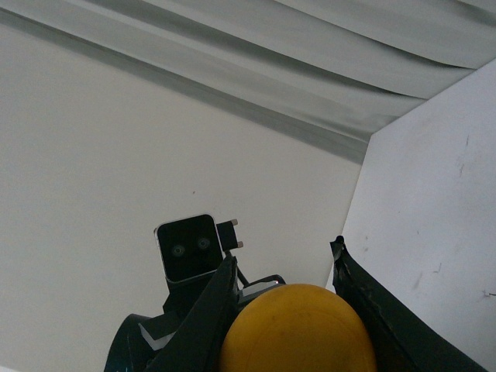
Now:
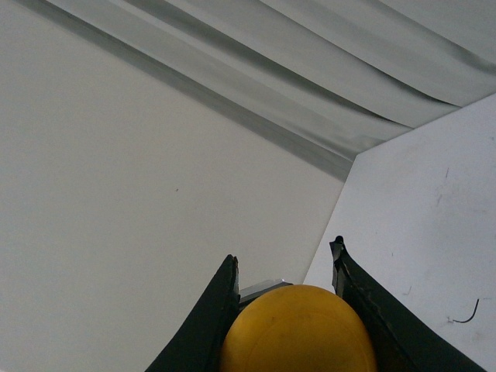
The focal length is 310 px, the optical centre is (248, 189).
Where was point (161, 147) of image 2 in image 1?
[173, 152]
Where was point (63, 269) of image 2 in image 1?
[93, 281]
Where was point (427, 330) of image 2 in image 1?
on the gripper
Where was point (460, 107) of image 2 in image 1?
[475, 69]
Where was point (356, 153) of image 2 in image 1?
[371, 134]
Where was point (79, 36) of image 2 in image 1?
[82, 54]
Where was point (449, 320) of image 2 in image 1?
[486, 294]
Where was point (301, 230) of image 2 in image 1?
[323, 218]
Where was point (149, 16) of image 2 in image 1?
[145, 24]
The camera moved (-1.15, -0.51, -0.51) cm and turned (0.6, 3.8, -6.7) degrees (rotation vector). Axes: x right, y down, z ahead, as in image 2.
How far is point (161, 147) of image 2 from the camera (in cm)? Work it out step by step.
Same point in image 1: (173, 152)
Lens distortion: small
Corrected for the turn = (173, 152) rotated by (-0.6, -3.8, 6.7) degrees = (156, 145)
Shift in x = 156 - 161 = -5 px, too small to triangulate
Estimated depth: about 81.0 cm
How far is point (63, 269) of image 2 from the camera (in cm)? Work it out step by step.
Same point in image 1: (93, 281)
Lens distortion: small
Corrected for the turn = (93, 281) rotated by (-0.6, -3.8, 6.7) degrees = (55, 267)
Shift in x = 55 - 63 = -8 px, too small to triangulate
Estimated depth: about 75.1 cm
